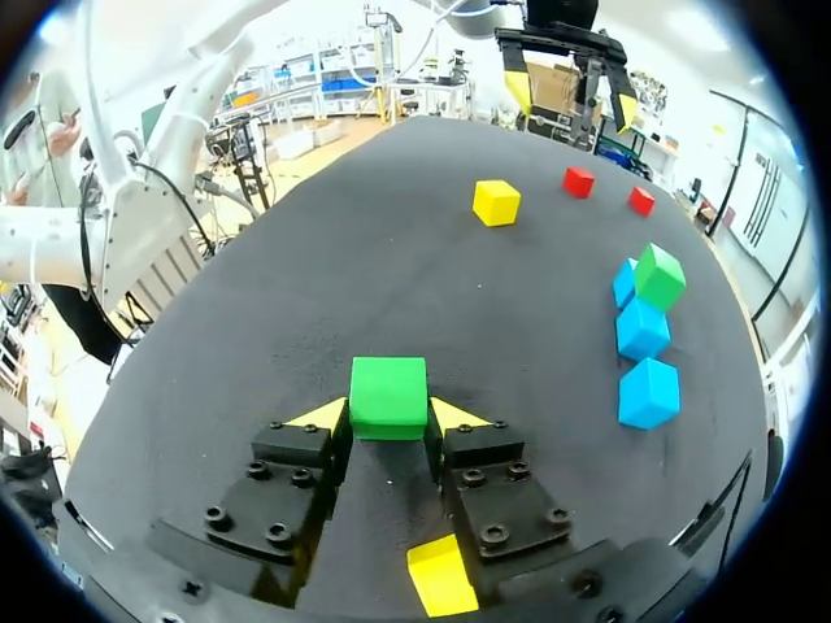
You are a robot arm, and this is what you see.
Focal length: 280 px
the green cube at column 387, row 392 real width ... 29 mm.
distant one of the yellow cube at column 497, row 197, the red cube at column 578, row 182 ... The red cube.
